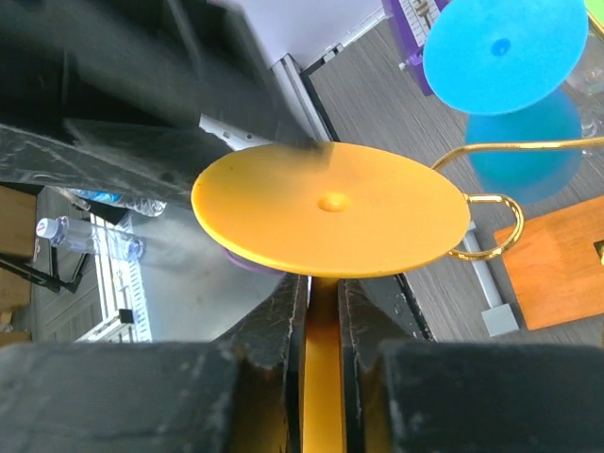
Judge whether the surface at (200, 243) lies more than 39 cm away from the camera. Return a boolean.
true
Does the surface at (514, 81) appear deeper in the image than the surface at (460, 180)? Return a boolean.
false
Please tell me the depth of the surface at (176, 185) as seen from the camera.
Around 12 cm.
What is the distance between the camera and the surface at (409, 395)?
Close to 3 cm.
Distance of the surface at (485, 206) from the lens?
Somewhere near 51 cm.
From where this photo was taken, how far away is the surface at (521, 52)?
Looks like 19 cm.
